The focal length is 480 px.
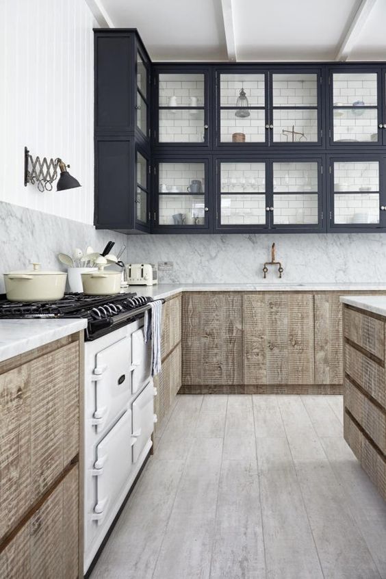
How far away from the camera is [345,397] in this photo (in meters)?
2.56

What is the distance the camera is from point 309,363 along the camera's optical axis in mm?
3932

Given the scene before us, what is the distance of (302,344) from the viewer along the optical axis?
3920 millimetres

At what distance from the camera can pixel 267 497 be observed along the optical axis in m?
2.14

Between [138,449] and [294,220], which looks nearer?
[138,449]

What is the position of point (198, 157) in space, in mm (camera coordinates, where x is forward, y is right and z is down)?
(4133, 44, -1132)

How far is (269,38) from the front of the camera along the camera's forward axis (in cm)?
382

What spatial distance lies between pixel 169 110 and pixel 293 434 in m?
2.82

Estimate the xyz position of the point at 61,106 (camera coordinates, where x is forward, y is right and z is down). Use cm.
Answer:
(289, -79, -110)

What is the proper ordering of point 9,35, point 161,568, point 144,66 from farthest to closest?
point 144,66 > point 9,35 > point 161,568

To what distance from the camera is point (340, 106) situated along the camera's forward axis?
4.11 metres

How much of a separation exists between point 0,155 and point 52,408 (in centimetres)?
139

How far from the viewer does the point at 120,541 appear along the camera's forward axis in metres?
1.80

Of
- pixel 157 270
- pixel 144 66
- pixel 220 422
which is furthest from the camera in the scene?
pixel 157 270

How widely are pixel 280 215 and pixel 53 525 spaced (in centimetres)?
339

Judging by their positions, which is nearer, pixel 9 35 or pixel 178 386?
pixel 9 35

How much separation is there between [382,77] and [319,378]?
2594mm

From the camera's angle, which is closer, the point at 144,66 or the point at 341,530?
the point at 341,530

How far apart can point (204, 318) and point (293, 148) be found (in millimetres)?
1644

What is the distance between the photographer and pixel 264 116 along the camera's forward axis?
4.12 metres

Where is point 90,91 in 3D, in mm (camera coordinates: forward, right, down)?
(3496, -743, -1440)

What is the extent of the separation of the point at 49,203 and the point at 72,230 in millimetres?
415

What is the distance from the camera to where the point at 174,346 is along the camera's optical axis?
138 inches
